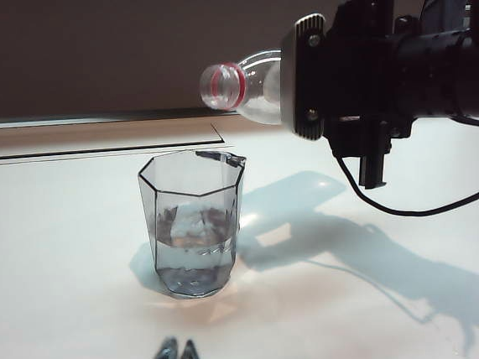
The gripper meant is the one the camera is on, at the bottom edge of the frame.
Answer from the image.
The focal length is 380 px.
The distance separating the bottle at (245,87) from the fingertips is 23.8 cm.
